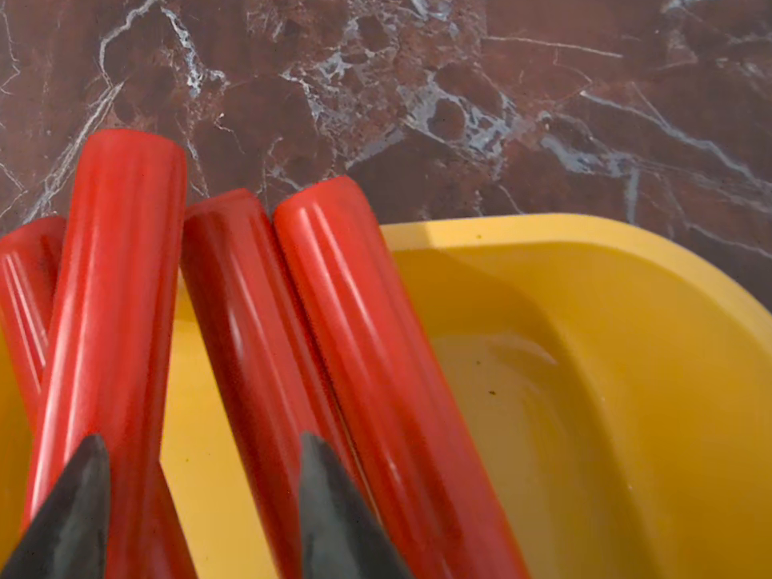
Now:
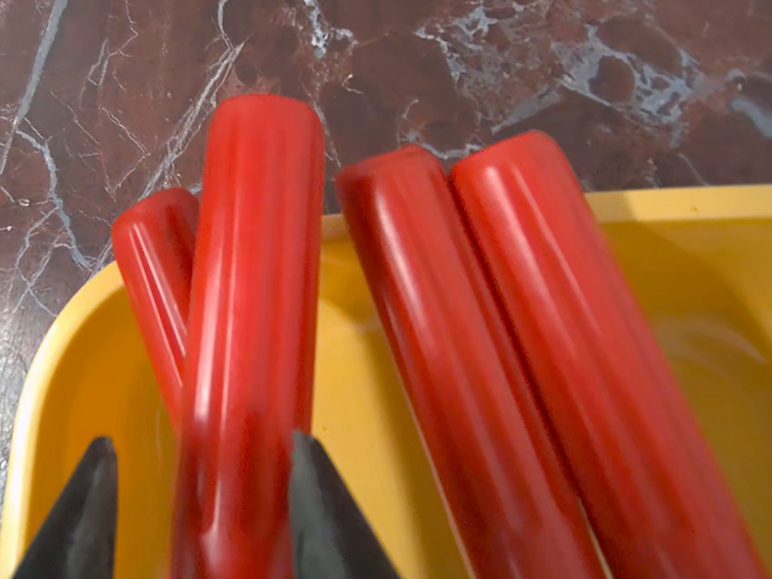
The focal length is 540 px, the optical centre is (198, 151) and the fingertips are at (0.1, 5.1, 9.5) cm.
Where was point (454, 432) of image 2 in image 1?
[262, 457]
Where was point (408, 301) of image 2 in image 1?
[232, 332]
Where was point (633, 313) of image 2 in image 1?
[416, 338]
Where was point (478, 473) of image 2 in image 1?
[284, 495]
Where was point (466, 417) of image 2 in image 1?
[273, 442]
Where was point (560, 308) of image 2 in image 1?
[356, 335]
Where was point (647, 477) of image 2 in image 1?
[425, 489]
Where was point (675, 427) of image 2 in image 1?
[447, 437]
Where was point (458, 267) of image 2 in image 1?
[271, 300]
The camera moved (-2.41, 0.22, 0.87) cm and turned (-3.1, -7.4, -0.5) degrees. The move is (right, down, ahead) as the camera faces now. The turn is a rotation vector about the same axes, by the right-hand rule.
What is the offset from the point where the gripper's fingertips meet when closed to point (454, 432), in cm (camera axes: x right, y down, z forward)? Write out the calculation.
In image 1: (262, 457)
Lens distortion: small
With the camera's turn undone = (262, 457) rotated by (3.1, 7.4, 0.5) degrees = (329, 427)
Shift in x = 329 − 454 = -125 px
Pixels from centre = 329 − 198 = 131 px
Depth = (focal length × move right − pixels from centre × move ahead) ÷ shift = (540 × (-2.41) − 131 × 0.87) ÷ (-125) = (-1301.4 − 113.97) ÷ (-125) = -1415.37 ÷ (-125) = 11.3 cm
Right of the camera ≈ 5.4 cm
Down from the camera ≈ 5.5 cm
From the fingertips = (right, down, depth) − fingertips = (5.4, 5.5, 11.3) − (0.1, 5.1, 9.5) = (5.3, 0.4, 1.8) cm
Would the fingertips close on that exact spot? no
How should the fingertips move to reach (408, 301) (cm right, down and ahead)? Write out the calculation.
In image 1: (232, 332)
Lens distortion: small
With the camera's turn undone = (232, 332) rotated by (3.1, 7.4, 0.5) degrees = (300, 303)
Shift in x = 300 − 408 = -108 px
Pixels from centre = 300 − 198 = 102 px
Depth = (focal length × move right − pixels from centre × move ahead) ÷ shift = (540 × (-2.41) − 102 × 0.87) ÷ (-108) = (-1301.4 − 88.74) ÷ (-108) = -1390.14 ÷ (-108) = 12.9 cm
Right of the camera ≈ 5.0 cm
Down from the camera ≈ 3.4 cm
From the fingertips = (right, down, depth) − fingertips = (5.0, 3.4, 12.9) − (0.1, 5.1, 9.5) = (4.9, -1.7, 3.4) cm
Would the fingertips close on that exact spot? no
